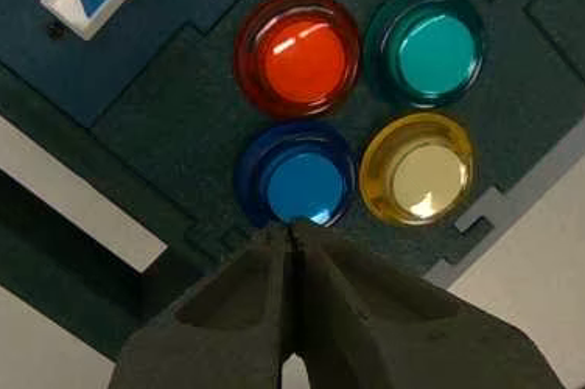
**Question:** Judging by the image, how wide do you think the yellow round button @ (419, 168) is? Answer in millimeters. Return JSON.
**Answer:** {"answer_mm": 31}

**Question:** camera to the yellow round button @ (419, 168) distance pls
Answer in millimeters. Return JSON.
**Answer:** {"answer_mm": 178}

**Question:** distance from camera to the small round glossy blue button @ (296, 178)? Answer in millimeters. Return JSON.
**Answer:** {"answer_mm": 172}

